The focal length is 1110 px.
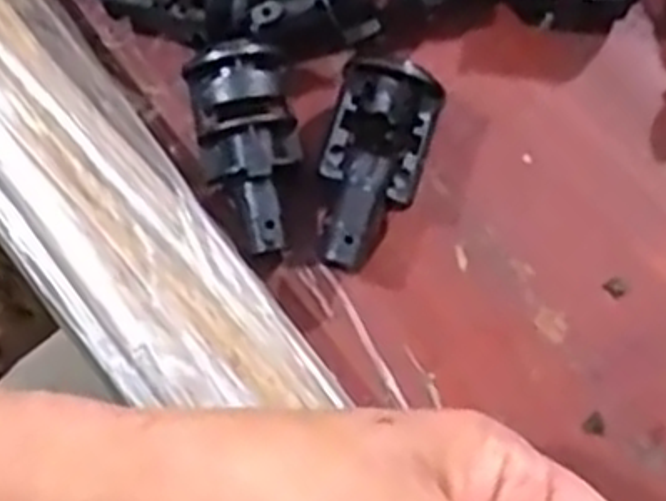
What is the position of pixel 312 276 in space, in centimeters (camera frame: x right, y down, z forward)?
(-0.5, 0.7, 29.0)

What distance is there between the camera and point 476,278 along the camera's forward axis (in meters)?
0.29

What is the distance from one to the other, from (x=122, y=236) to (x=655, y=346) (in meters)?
0.14

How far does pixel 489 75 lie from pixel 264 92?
6.5cm

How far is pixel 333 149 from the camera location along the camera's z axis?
10.98 inches

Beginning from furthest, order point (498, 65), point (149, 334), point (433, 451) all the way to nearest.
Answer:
1. point (498, 65)
2. point (149, 334)
3. point (433, 451)

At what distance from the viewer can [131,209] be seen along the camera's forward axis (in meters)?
0.28

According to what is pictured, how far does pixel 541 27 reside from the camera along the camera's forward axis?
305mm

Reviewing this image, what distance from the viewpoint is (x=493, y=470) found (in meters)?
0.22

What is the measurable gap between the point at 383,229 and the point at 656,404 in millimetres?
83

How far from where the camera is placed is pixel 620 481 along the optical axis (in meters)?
0.28

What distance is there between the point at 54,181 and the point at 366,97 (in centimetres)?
8.2

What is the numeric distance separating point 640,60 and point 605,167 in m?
0.03

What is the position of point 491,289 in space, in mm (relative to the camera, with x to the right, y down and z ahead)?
(41, 10, 288)

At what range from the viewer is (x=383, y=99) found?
29.1cm

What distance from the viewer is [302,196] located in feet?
0.94

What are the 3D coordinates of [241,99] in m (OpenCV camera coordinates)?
(-0.023, -0.037, 0.277)

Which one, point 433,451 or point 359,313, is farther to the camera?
point 359,313

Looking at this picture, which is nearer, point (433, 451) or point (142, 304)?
point (433, 451)

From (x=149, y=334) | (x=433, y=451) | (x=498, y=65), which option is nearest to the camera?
(x=433, y=451)

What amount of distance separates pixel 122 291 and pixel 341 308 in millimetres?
56

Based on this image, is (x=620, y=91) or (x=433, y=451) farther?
(x=620, y=91)

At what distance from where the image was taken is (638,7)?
301mm
